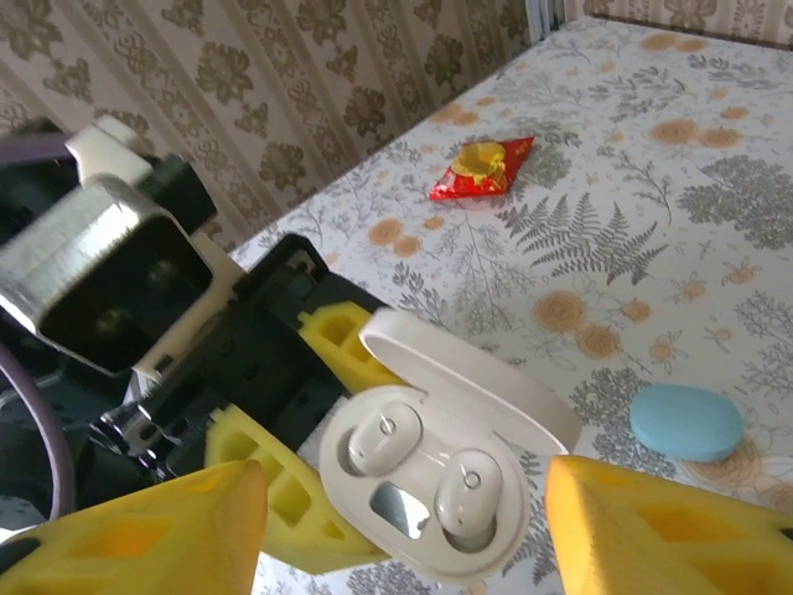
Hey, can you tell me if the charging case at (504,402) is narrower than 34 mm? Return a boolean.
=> False
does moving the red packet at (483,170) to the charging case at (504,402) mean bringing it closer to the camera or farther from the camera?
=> Closer
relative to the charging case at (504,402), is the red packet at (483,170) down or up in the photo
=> Up
